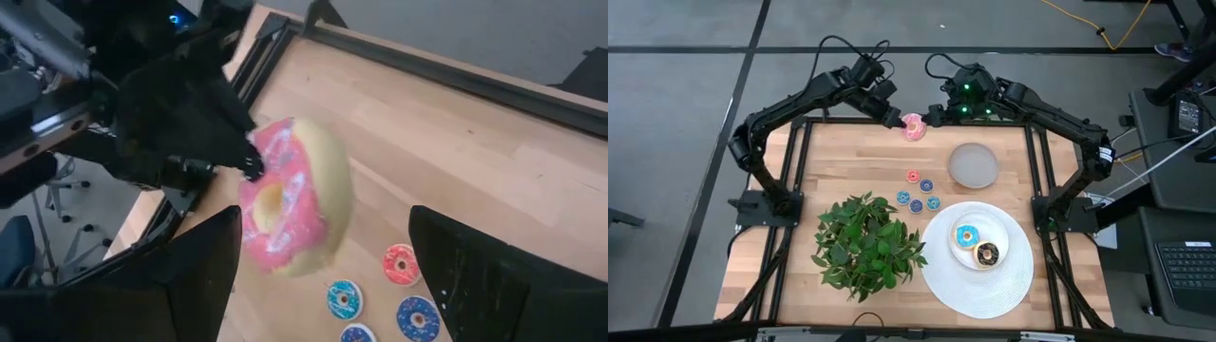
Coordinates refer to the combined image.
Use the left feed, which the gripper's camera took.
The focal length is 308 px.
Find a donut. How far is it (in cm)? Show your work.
Pixel: (290, 209)
Edge pixels: (296, 118), (296, 275)
Size in the image = 275 - 118 = 157 px
True size ≈ 7.3 cm
Distance from the camera = focal length · true size / size in the image = 308 · 7.3 / 157 = 14.3 cm
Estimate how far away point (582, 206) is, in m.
0.300
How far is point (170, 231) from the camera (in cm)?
64.7
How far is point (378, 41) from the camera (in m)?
0.480
